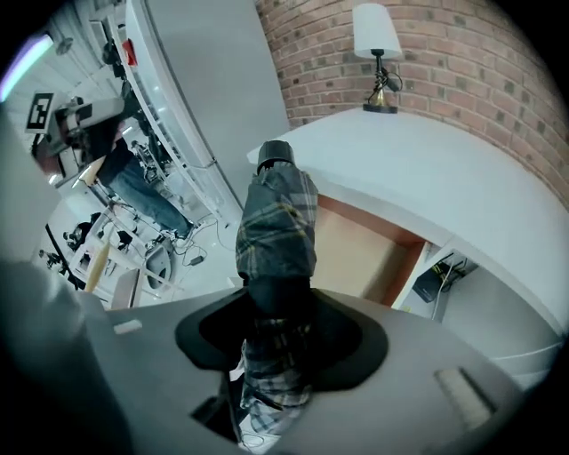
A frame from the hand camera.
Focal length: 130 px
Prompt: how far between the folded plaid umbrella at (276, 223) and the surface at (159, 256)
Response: 170.2 cm

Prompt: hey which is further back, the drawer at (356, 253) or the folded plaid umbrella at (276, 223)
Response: the drawer

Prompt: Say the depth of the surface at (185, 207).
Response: 172.2 cm

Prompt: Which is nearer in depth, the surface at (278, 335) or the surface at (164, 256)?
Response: the surface at (278, 335)

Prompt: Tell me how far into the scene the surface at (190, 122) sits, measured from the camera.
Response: 36.1 cm

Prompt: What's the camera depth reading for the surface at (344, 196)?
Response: 15.0 cm

